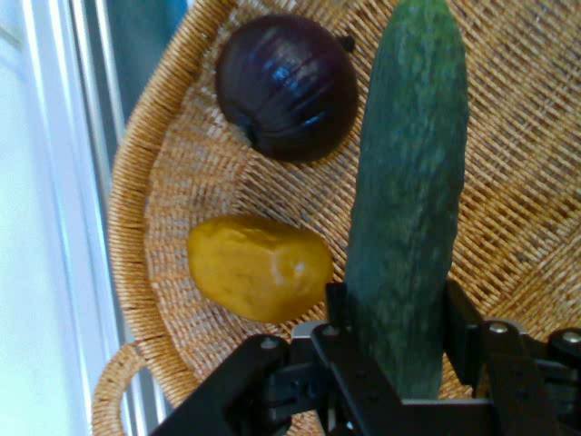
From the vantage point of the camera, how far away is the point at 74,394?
1.601 feet

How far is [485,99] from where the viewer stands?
0.990 feet

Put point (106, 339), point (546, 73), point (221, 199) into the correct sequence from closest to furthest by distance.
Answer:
point (546, 73), point (221, 199), point (106, 339)

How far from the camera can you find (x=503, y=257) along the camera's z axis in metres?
0.306

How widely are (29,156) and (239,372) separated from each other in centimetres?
43.0

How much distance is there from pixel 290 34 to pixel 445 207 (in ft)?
0.490

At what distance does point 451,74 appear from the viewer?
152 millimetres

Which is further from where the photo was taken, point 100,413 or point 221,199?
point 221,199

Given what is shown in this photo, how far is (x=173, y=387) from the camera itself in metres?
0.328

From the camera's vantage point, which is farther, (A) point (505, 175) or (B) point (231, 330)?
(B) point (231, 330)

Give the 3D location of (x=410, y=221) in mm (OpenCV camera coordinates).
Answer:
(34, 1, 157)

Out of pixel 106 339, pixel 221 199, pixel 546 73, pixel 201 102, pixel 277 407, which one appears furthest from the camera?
pixel 106 339

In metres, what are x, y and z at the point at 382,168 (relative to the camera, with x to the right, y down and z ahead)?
(0.026, -0.014, 0.159)

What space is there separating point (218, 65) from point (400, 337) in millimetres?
186

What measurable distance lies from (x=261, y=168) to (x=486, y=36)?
15.4 cm

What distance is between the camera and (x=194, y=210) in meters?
0.369

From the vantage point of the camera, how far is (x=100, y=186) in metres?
0.466

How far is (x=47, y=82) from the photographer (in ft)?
1.551

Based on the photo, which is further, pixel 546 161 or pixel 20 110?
pixel 20 110

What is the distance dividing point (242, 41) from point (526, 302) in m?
0.205

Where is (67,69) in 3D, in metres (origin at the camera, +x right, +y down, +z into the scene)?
(-0.188, -0.125, 0.467)

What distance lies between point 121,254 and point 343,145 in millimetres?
151

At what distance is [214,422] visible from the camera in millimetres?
105
